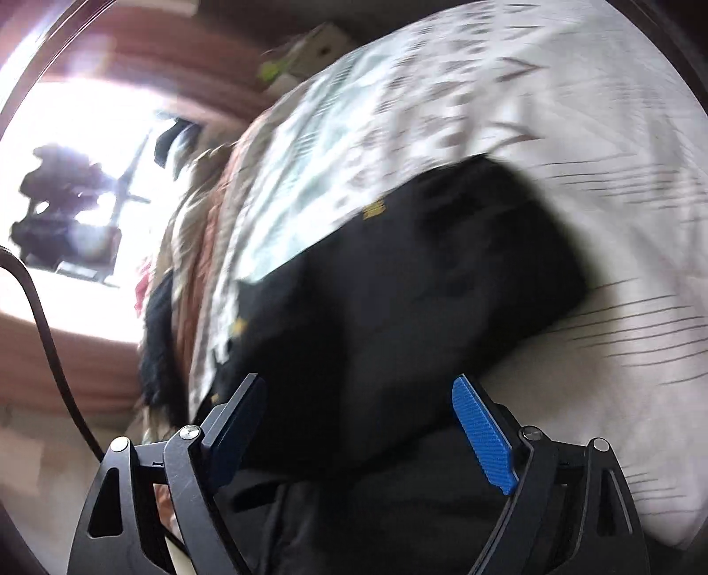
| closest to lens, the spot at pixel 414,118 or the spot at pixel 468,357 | the spot at pixel 468,357 |
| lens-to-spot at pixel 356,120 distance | 24.3 cm |
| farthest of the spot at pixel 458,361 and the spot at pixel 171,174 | the spot at pixel 171,174 |
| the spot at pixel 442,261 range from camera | 13.5 cm |
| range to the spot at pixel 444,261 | 13.4 cm |
